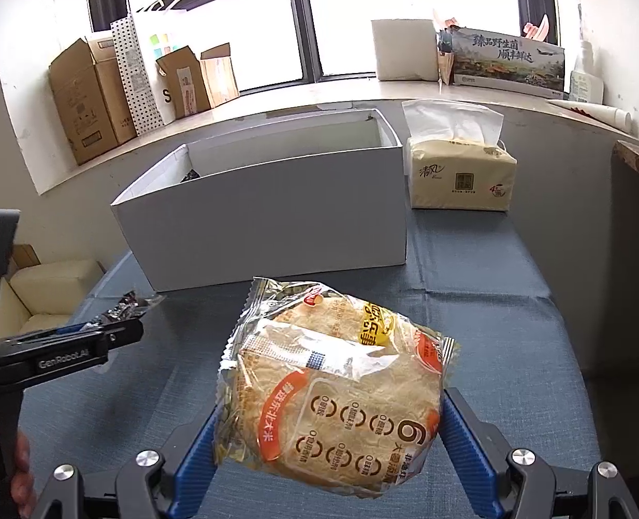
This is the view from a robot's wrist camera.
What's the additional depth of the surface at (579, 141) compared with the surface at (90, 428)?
0.178 metres behind.
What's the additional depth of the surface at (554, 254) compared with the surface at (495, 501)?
0.459 metres behind.
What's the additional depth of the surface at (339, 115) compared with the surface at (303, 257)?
0.105 metres behind.
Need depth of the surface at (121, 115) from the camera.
Maybe 0.740 metres.
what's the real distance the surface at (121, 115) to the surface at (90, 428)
They're about 0.877 metres apart.
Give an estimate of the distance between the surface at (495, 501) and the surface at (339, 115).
The distance is about 0.447 metres.
